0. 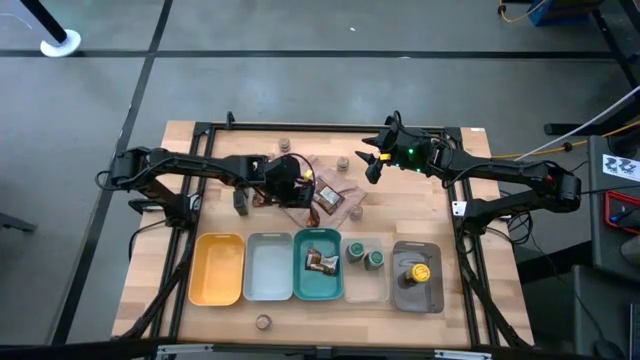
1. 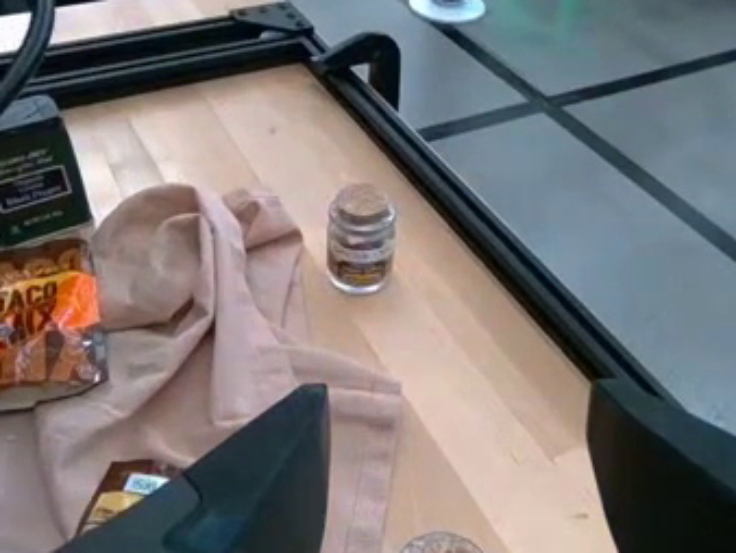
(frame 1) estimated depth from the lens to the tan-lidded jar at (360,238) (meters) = 0.417
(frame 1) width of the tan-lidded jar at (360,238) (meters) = 0.040
